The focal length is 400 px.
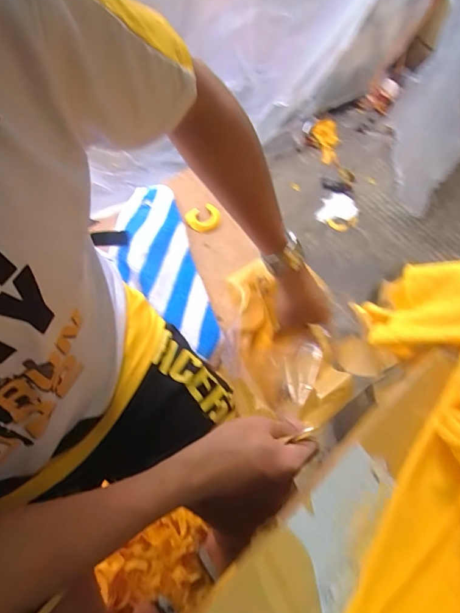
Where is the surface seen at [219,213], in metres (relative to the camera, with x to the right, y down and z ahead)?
(-0.019, -0.154, 0.649)

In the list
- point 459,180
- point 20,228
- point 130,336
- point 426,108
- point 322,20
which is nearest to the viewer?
point 20,228

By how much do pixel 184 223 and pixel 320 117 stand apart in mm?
936

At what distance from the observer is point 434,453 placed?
0.297m

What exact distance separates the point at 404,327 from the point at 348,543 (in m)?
0.184

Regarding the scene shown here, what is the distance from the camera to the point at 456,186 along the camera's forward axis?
1.280 m

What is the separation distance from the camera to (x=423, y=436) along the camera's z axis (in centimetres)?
30.1

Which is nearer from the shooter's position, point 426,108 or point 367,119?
point 426,108

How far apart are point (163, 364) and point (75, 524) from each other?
0.613ft

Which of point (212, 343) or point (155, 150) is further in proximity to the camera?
point (155, 150)

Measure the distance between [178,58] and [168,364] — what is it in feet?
0.982

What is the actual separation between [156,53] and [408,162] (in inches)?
42.53

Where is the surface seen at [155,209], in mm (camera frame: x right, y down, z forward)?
(-125, -161, 644)

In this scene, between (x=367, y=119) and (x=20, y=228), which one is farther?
(x=367, y=119)

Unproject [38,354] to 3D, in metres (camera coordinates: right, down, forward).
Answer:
(-0.120, 0.030, 0.244)

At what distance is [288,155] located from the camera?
4.319ft

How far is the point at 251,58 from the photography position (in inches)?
30.38

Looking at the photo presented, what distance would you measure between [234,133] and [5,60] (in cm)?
22.0

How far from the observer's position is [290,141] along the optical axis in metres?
1.324

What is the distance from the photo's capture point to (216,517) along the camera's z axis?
472mm

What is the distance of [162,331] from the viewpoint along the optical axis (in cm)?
45.6

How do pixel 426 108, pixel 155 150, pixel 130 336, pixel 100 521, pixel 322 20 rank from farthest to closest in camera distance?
pixel 426 108, pixel 155 150, pixel 322 20, pixel 130 336, pixel 100 521

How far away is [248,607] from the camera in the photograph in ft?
0.863
